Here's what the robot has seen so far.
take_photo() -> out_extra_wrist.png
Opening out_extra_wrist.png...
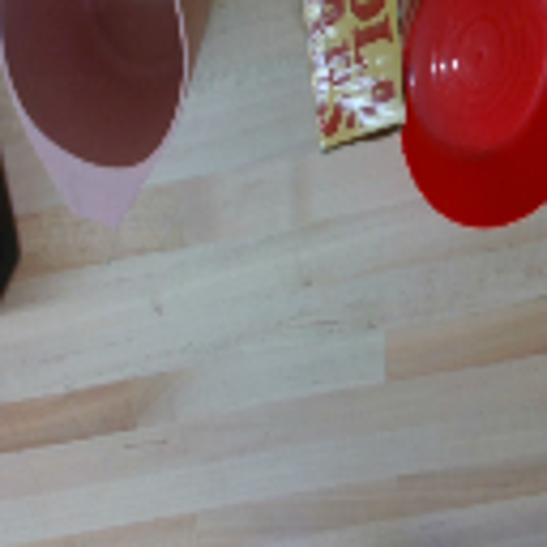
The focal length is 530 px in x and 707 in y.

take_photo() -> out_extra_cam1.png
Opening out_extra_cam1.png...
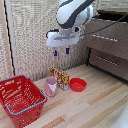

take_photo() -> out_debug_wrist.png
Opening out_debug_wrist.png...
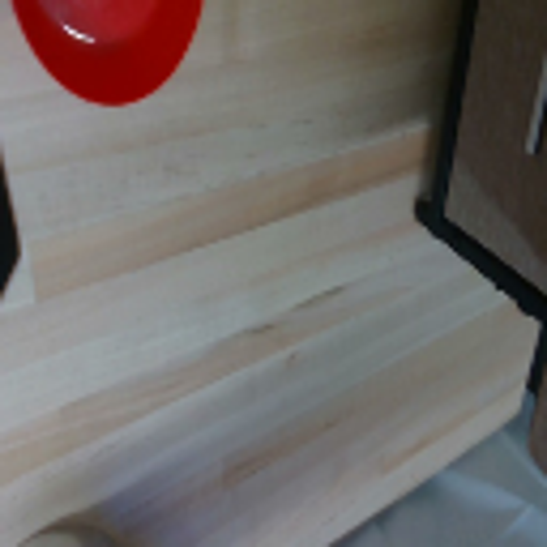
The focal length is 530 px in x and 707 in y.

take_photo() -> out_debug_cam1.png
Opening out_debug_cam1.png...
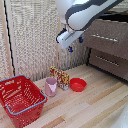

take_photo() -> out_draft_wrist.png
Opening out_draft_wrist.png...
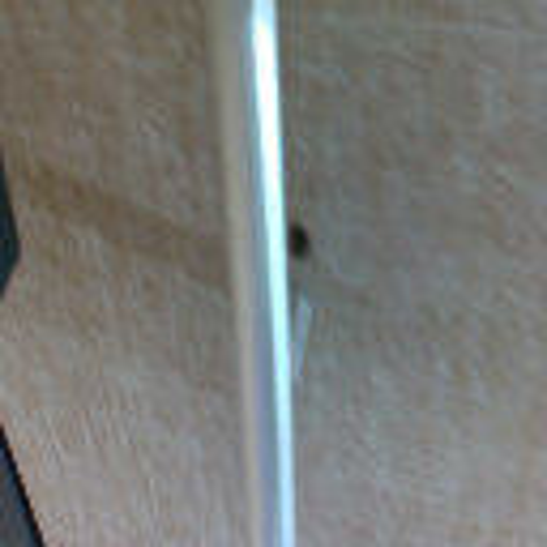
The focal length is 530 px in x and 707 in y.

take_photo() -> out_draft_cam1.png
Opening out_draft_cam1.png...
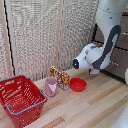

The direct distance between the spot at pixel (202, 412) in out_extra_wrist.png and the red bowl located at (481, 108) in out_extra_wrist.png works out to 24.6 centimetres.
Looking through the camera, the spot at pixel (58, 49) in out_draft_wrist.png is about 12.1 centimetres away.
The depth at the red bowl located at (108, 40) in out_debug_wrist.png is 33.3 centimetres.
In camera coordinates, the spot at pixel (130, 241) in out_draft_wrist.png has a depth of 13.9 centimetres.
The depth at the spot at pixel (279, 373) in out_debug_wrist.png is 51.8 centimetres.
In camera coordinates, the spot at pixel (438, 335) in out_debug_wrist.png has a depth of 64.5 centimetres.
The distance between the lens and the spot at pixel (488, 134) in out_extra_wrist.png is 31.8 centimetres.
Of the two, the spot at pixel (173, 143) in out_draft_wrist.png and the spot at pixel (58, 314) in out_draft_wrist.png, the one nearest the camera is the spot at pixel (173, 143) in out_draft_wrist.png.
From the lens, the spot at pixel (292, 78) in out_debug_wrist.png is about 42.4 centimetres away.
